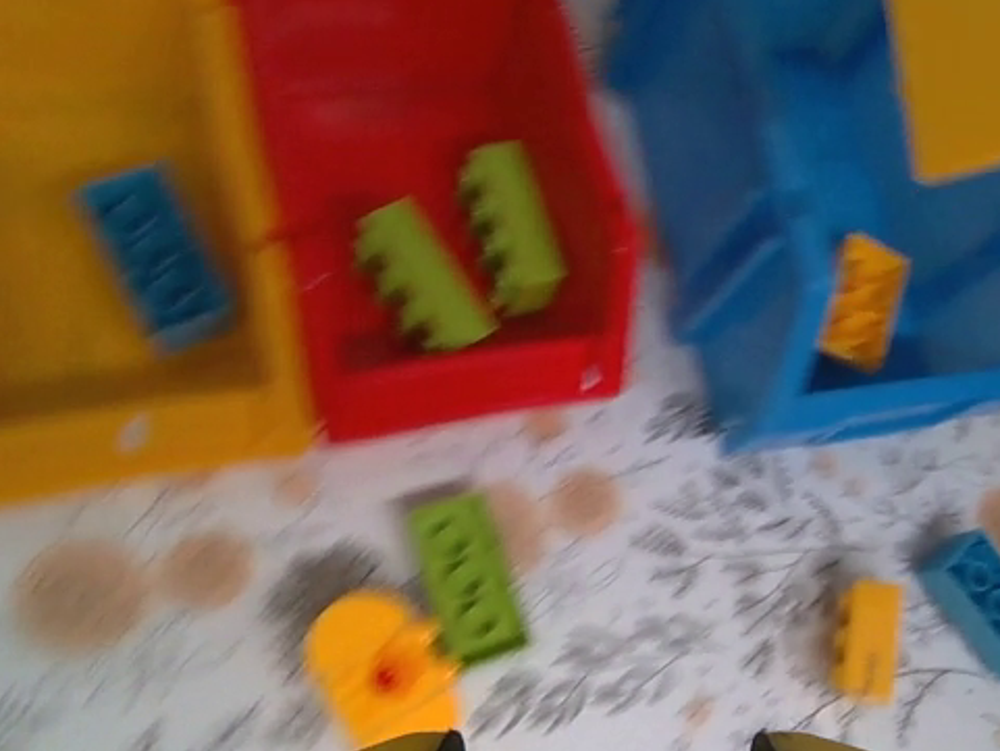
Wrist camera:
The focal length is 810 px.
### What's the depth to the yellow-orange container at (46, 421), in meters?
Its depth is about 0.249 meters.

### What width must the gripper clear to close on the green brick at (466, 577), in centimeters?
3.4 centimeters

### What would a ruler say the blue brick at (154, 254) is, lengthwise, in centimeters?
Probably 6.8 centimeters.

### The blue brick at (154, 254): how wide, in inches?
I'd say 1.2 inches.

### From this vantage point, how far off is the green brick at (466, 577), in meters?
The camera is 0.312 meters from the green brick at (466, 577).

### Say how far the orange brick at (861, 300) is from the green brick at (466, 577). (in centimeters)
Roughly 22.7 centimeters.

